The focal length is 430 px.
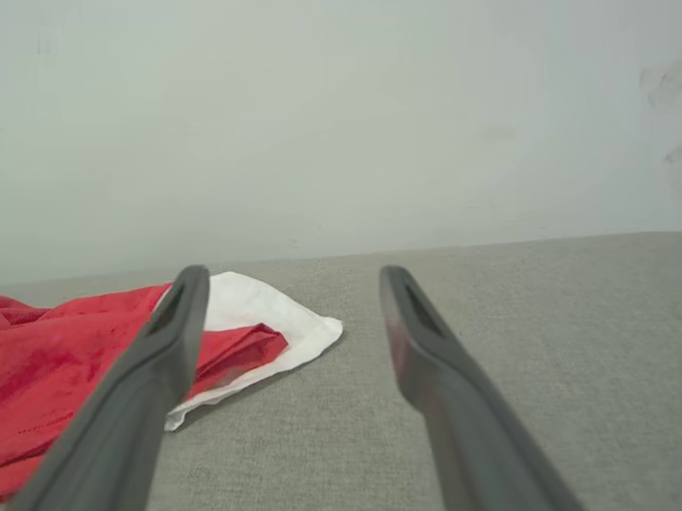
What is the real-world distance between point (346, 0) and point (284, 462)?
46.3cm

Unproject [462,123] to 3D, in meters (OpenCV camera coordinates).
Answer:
(0.142, -0.157, 0.526)

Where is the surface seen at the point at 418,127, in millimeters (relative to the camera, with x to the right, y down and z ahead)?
(92, -155, 529)

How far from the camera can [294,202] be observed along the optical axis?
57.5cm

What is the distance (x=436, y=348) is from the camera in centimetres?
8.2

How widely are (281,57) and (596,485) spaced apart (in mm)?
482

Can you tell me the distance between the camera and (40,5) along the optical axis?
470 mm

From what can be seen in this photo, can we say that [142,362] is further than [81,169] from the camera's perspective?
No

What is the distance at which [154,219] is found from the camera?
1.938 ft

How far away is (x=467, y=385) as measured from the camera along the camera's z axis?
0.249 feet

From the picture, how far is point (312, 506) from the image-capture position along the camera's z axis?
20.1cm

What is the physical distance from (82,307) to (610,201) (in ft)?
1.95

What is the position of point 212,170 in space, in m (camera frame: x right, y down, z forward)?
(-0.172, -0.114, 0.557)

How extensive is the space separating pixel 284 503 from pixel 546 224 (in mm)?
500

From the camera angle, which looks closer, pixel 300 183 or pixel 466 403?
pixel 466 403

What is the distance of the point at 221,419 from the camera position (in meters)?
0.25

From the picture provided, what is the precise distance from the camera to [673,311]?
30.8 centimetres

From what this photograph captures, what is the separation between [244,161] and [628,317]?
17.10 inches

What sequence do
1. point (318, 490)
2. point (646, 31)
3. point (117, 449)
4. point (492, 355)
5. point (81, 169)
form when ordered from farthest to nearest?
point (81, 169) > point (646, 31) > point (492, 355) > point (318, 490) > point (117, 449)

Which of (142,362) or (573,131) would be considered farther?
(573,131)

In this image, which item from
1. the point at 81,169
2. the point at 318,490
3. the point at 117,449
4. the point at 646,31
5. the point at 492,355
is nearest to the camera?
the point at 117,449

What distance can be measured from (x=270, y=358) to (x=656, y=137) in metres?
0.52

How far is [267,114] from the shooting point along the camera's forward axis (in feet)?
1.72
